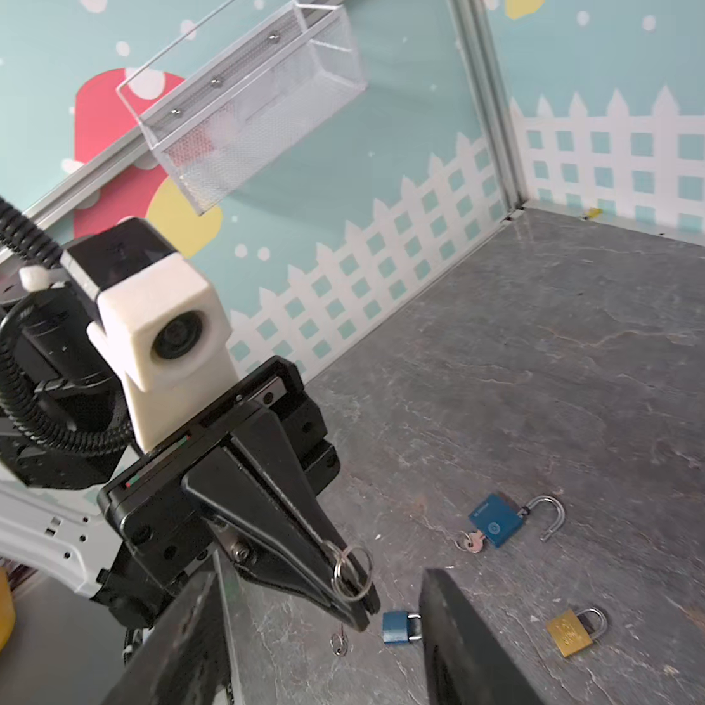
Does a leftward translation of the gripper move it toward the larger blue padlock at x=494, y=516?
nope
Robot gripper question: is the gold padlock at x=566, y=627 more than 30in from the fingertips in a straight line?
nope
right or left: where does the blue lock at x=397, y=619 have to go to get to the gold padlock at x=566, y=627?
right
In image coordinates, must the gold padlock at x=566, y=627 move up or down to reach the larger blue padlock at x=494, y=516?
up
